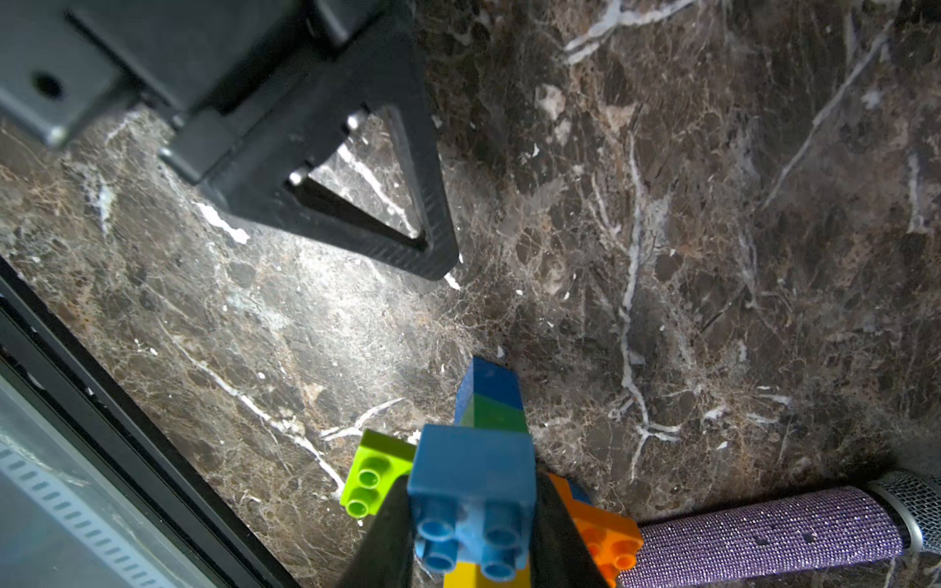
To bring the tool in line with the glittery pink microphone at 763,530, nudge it right.
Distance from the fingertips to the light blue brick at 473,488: 0.7 inches.
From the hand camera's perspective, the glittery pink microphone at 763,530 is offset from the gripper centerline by 6.0 inches down.
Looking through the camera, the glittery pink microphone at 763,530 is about 9.3 inches away.
